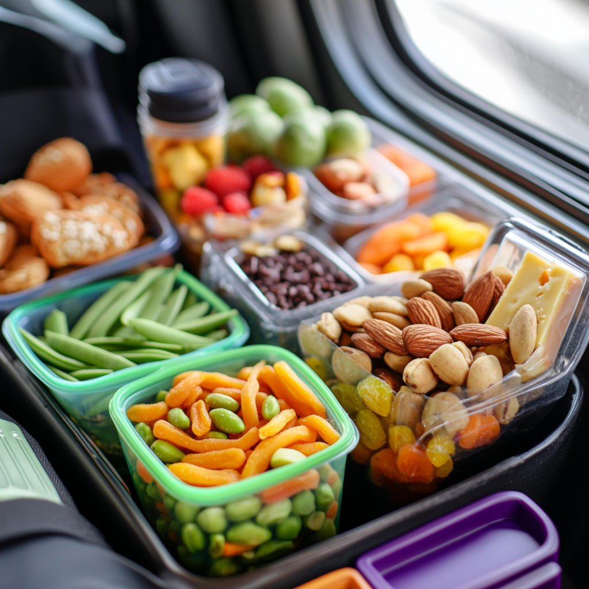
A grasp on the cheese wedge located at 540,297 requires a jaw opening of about 4 centimetres.
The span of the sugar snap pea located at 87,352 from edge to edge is 1 centimetre.
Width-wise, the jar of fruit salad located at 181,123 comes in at 7 centimetres.
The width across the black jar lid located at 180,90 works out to 7 centimetres.
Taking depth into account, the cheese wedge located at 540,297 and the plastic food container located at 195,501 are 22 centimetres apart.
